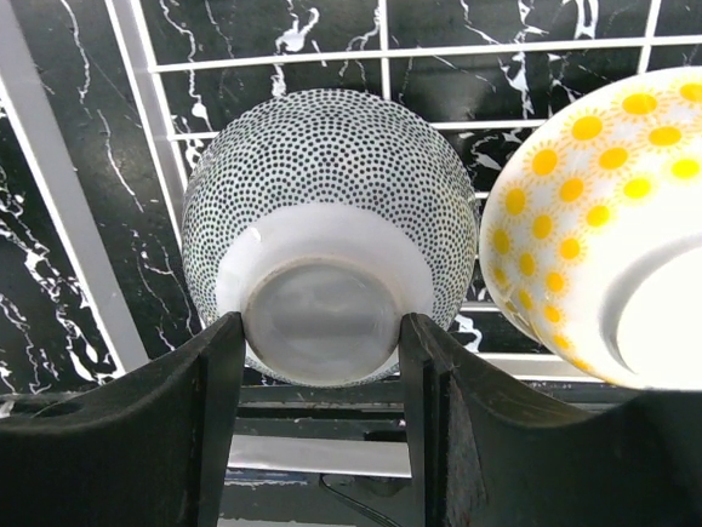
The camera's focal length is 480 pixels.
Which object, the point at 97,97 or the point at 165,235, has more distance to the camera?
Answer:
The point at 165,235 is the more distant one.
For this image, determine the depth of the point at 28,345.
Answer:
It's roughly 31.9 cm from the lens.
Quick check: how far is the point at 97,97 from the point at 149,169?
Answer:
Roughly 4.0 cm.
Say whether the point at 92,195 is located less than 50 cm from the camera that shot this. Write 1 for yes and 0 for no.
Answer:
1
What's the z-distance of the point at 568,171 from the camera?
Answer:
It's 14.5 cm away.
What's the distance from my viewpoint to the point at 149,169?
Answer:
It's roughly 24.3 cm from the lens.
How far into the scene is the point at 30,202, counting from the camera?
Answer:
The depth is 26.2 cm.
